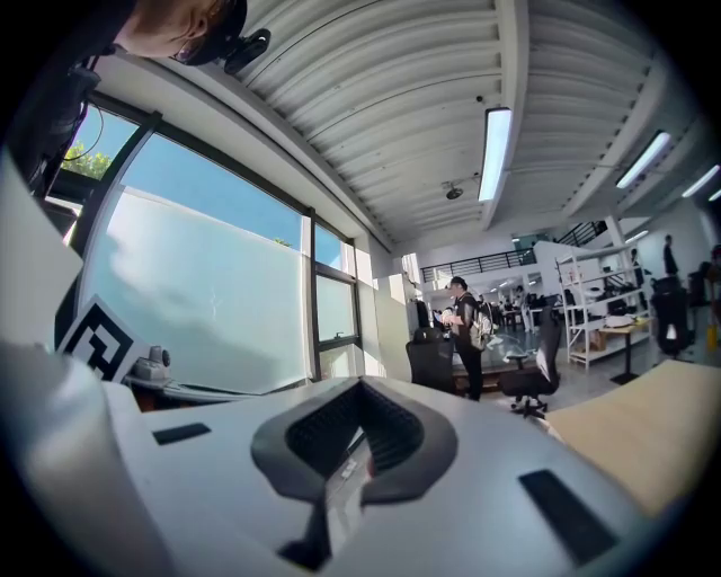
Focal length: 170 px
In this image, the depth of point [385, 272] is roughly 2.94 meters.
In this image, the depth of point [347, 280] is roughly 2.22 meters.
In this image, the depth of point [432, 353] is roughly 1.65 meters.
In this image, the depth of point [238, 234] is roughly 1.07 meters.
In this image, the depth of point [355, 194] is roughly 1.97 meters.
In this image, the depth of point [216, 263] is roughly 0.92 meters.
